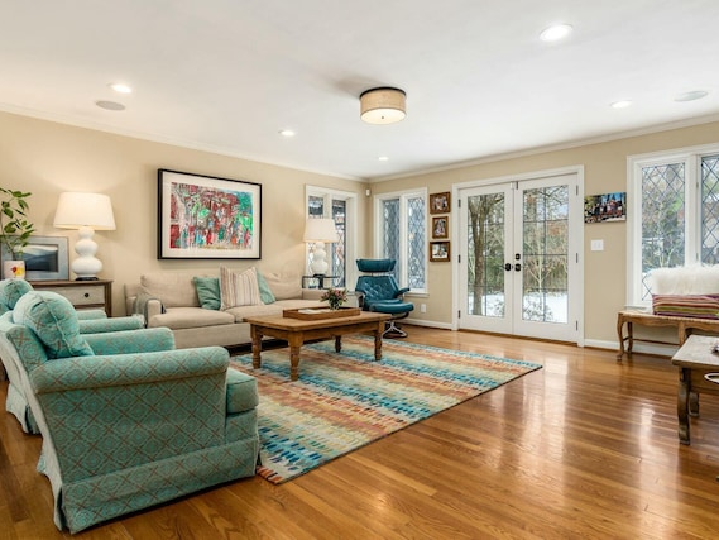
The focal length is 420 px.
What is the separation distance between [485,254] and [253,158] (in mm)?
3400

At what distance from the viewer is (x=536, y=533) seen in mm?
1533

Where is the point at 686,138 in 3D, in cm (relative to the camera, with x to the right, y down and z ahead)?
(330, -133, 427)

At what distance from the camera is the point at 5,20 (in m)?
2.48

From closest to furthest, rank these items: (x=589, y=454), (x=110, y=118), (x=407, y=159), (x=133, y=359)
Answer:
1. (x=133, y=359)
2. (x=589, y=454)
3. (x=110, y=118)
4. (x=407, y=159)

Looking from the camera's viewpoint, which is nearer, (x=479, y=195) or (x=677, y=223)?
(x=677, y=223)

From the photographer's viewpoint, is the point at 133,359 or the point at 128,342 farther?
the point at 128,342

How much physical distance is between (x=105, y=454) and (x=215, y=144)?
423 cm

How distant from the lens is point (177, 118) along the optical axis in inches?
163

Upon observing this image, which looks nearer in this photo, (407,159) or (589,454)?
(589,454)

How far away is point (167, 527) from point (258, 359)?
7.50ft

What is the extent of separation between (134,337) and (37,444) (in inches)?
29.1

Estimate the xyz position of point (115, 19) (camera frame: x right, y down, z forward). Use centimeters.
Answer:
(-142, -145, 246)

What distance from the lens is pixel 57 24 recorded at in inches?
99.0

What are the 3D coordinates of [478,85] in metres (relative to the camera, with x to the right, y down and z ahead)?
(0.94, -1.47, 3.36)

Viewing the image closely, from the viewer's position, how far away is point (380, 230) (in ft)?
23.2

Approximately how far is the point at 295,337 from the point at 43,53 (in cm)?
264

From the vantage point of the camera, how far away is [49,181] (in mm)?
4015

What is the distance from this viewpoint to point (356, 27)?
8.28ft

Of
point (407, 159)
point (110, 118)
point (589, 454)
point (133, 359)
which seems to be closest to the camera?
point (133, 359)

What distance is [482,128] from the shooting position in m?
4.47

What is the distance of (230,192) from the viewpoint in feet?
17.3

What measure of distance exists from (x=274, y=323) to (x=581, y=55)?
301 cm
